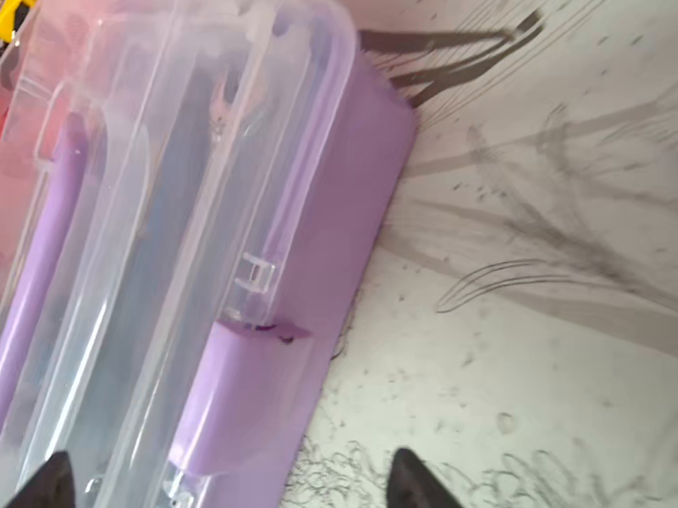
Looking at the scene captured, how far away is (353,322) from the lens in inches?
8.77

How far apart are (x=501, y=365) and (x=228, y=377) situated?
101mm

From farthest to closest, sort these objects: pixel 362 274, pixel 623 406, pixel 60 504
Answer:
pixel 362 274
pixel 623 406
pixel 60 504

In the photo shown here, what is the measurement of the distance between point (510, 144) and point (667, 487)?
0.367ft

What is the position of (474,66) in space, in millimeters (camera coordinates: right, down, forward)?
(55, -76, 212)

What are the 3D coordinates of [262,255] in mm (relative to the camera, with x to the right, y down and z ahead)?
(-27, 0, 155)

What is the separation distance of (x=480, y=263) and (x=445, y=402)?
52mm

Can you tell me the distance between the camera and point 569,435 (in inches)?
7.00

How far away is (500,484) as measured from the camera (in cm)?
18.5

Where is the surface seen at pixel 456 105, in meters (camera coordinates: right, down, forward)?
(0.048, -0.061, 0.214)

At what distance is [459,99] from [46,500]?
201 millimetres

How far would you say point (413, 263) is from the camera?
0.21 metres

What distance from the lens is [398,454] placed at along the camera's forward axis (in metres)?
0.10

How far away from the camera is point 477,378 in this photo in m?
0.19

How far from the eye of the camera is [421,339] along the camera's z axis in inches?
8.11

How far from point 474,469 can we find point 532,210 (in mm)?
91

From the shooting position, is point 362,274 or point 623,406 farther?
point 362,274

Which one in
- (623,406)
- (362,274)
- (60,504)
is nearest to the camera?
(60,504)

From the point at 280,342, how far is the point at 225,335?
2.5 centimetres

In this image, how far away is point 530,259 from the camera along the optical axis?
0.19 meters

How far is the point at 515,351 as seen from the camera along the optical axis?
189 millimetres
